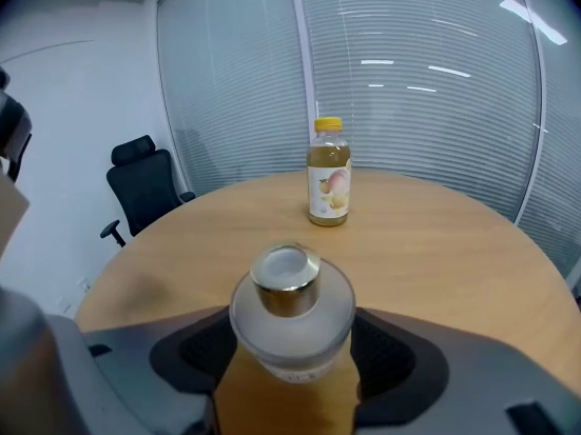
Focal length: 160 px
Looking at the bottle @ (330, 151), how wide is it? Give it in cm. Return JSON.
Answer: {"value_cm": 6.3}
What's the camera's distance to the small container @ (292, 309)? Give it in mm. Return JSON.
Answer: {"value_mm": 61}
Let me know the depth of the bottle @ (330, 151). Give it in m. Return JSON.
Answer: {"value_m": 0.205}
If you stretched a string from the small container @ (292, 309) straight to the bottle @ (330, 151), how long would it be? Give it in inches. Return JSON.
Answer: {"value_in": 8.2}
